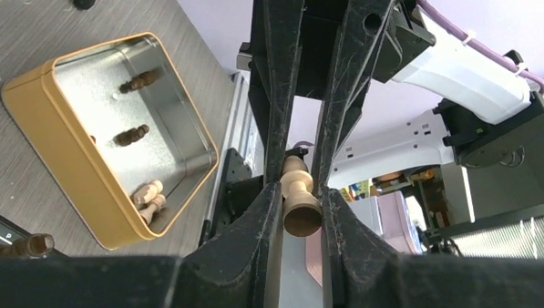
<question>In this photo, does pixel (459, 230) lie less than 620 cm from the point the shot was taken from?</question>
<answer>Yes.</answer>
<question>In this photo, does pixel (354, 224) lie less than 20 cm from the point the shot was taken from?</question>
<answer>Yes.</answer>
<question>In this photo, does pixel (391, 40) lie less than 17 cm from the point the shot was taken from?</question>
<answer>No.</answer>
